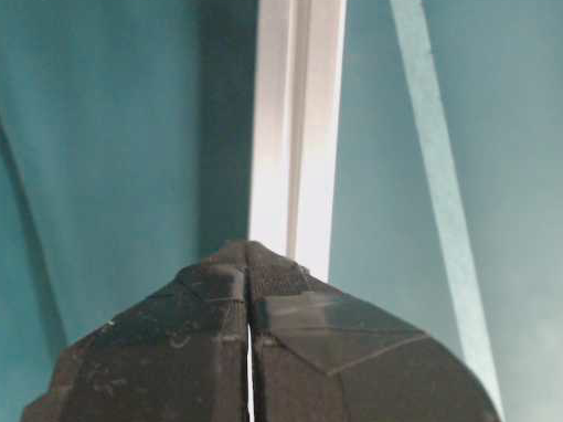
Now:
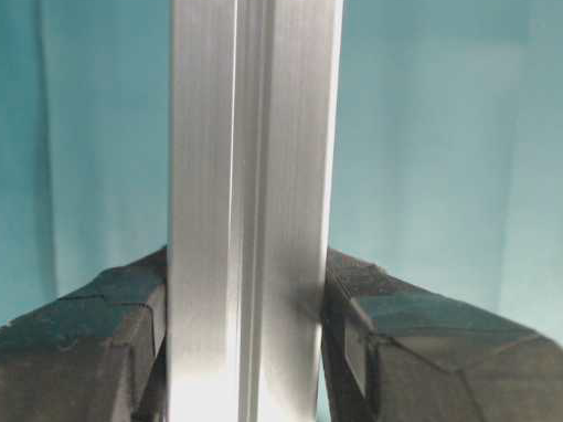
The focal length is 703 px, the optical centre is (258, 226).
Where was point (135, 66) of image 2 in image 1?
[156, 126]
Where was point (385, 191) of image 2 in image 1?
out of view
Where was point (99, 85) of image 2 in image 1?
[112, 169]
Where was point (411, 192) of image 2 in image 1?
out of view
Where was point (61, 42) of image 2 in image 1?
[39, 121]
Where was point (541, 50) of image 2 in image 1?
out of view
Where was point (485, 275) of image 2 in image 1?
out of view
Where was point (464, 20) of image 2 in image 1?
out of view
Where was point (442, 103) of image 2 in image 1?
out of view
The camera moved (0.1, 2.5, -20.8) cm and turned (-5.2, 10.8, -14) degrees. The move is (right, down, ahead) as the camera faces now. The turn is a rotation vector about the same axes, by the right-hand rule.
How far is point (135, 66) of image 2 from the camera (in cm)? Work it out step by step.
Same point in image 1: (156, 126)
Lens distortion: small
With the camera's turn undone = (156, 126) rotated by (5.2, -10.8, 14) degrees = (51, 14)
Shift in x = 51 − 135 = -84 px
Pixels from centre = 51 − 258 = -207 px
Depth = (focal length × move right − pixels from centre × move ahead) / shift = (703 × 0.1 − (-207) × (-20.8)) / (-84) = (70.3 − 4305.6) / (-84) = -4235.3 / (-84) = 50.4 cm
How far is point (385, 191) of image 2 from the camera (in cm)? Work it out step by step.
Same point in image 1: out of view, so can't triangulate
Depth by eye ≈ 53.7 cm
